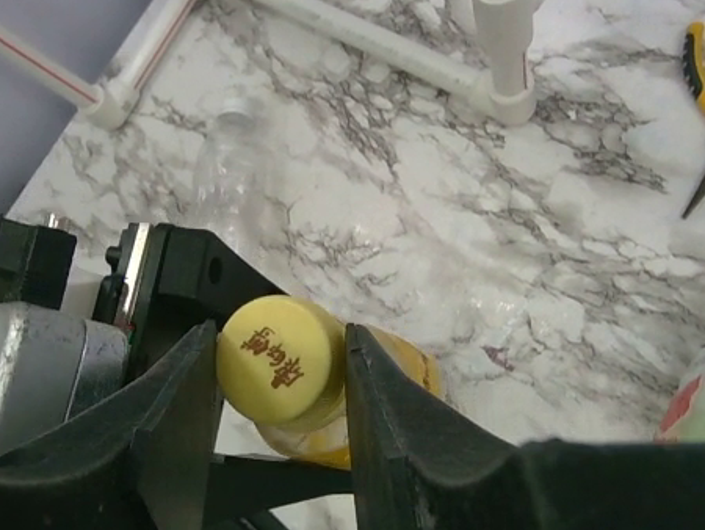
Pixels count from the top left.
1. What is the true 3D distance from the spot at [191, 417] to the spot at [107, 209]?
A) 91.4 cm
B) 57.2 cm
B
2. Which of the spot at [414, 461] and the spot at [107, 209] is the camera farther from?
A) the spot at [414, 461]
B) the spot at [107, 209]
B
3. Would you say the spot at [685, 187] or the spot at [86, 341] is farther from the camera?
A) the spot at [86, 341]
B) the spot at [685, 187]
B
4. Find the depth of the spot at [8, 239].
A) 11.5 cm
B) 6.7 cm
A
